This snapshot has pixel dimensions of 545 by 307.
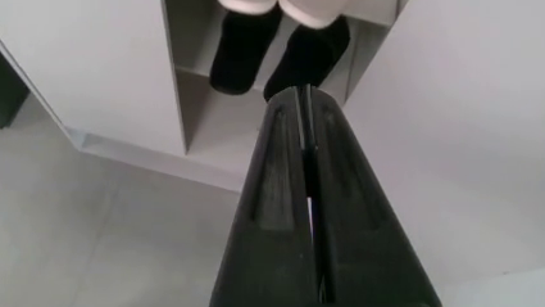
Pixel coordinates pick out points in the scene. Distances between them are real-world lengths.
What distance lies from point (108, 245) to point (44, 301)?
176 mm

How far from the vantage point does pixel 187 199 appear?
1.079 metres

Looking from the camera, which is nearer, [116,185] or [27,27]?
[27,27]

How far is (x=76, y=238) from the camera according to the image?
3.349 ft

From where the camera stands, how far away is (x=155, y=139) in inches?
35.04

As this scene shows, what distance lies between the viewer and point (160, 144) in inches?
35.93

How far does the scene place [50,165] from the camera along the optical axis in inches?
42.00

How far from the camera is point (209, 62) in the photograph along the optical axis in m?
0.750

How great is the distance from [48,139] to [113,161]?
184 mm

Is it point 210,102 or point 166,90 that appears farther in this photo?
point 210,102

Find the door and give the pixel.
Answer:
(505, 113)

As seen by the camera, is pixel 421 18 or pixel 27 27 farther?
pixel 27 27

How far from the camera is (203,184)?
109.1cm

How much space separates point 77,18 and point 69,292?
689 millimetres

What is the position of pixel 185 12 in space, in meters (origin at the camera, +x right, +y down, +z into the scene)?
(-0.167, -0.269, 0.777)

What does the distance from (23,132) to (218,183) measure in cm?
52.7

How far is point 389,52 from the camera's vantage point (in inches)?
20.01

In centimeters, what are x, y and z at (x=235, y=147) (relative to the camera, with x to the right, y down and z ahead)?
(-8.5, -1.5, 94.3)
